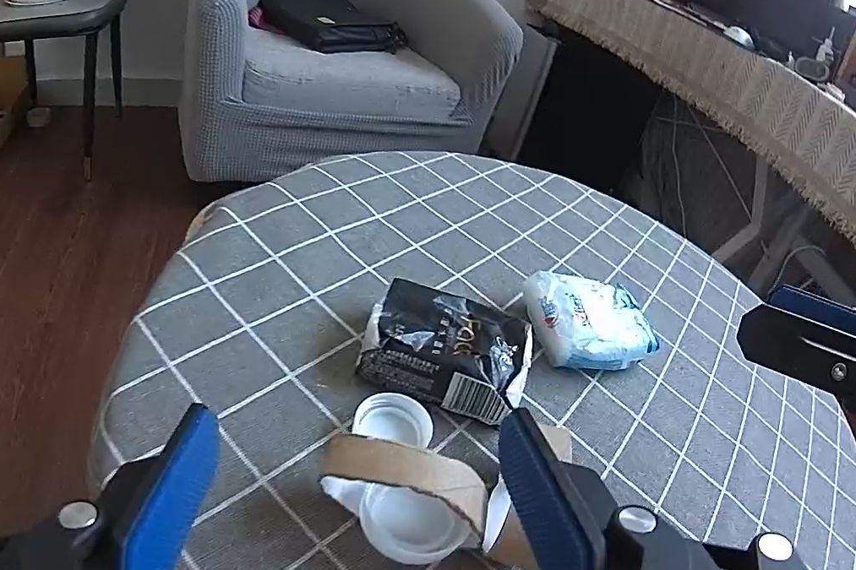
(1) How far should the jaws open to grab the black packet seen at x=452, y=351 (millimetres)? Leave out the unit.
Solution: 72
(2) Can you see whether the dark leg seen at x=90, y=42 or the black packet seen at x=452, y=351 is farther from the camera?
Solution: dark leg
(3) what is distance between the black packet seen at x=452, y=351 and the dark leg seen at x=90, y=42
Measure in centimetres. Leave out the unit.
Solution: 115.9
